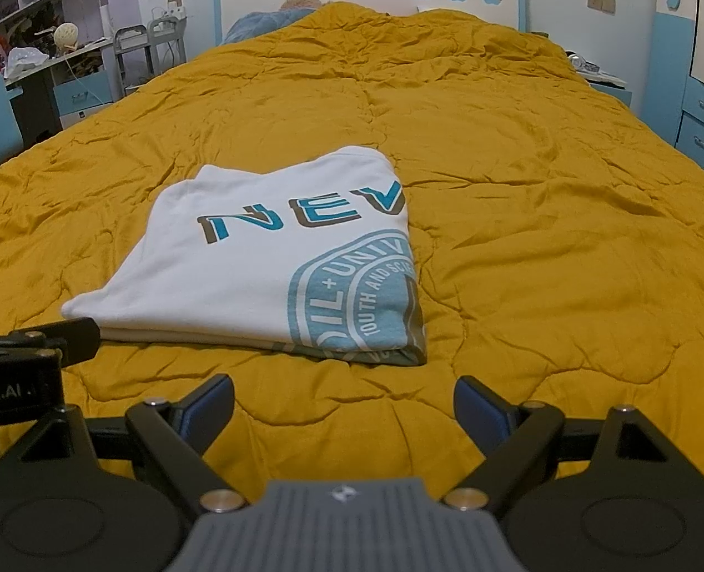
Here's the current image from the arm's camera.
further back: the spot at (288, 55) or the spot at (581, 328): spot at (288, 55)
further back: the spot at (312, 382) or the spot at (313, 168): spot at (313, 168)
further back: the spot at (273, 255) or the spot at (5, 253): spot at (5, 253)
